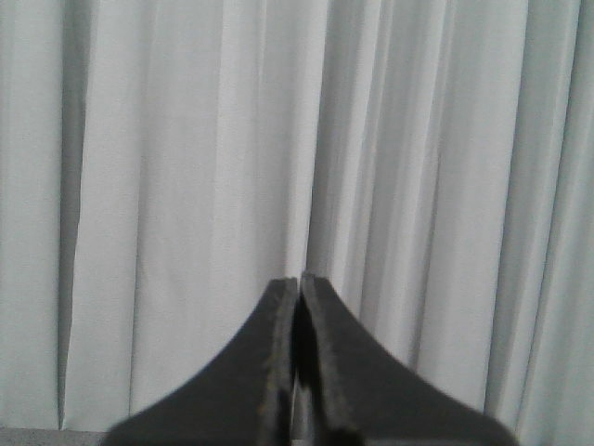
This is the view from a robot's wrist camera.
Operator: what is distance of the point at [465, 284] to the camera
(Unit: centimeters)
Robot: ~73.0cm
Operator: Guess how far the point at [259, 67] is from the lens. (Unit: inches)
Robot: ~26.4in
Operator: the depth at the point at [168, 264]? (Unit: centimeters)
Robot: ~66.3cm
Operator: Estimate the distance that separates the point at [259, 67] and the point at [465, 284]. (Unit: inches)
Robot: ~18.3in
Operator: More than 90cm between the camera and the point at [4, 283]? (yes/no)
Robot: no
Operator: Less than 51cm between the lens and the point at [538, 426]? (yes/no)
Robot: no
